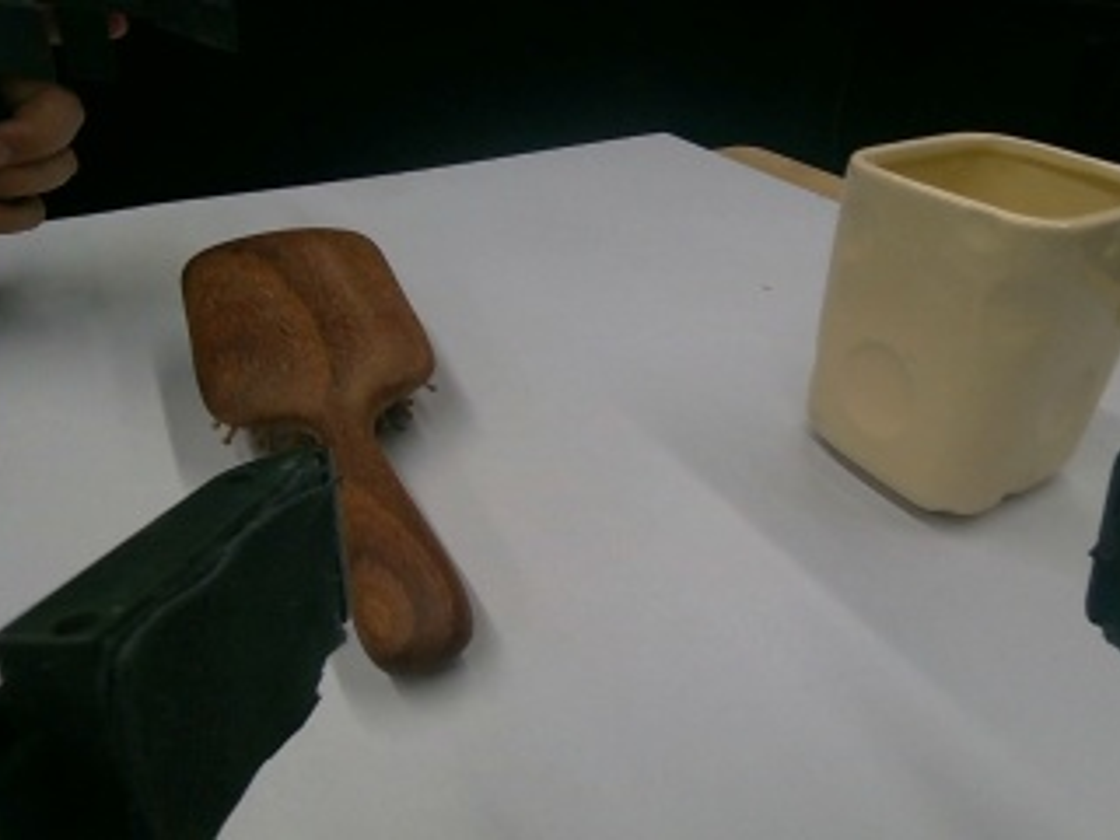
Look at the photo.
[request] 4 cm wide hole, the cup pass or not
[reply] no
[request] Which of these is closer to the viewer: the cup or the hairbrush?
[reply] the cup
